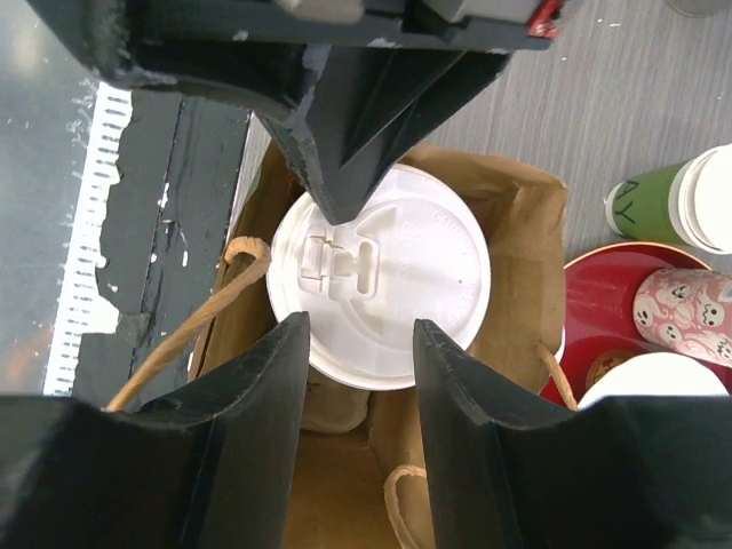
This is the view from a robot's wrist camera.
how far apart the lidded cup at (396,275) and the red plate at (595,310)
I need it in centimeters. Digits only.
38.2
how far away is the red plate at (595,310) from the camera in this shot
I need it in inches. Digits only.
18.6
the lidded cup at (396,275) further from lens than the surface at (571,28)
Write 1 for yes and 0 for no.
0
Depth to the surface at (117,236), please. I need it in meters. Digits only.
0.394
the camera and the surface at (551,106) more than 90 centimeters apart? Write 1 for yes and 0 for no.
0
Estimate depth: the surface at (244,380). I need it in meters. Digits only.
0.089
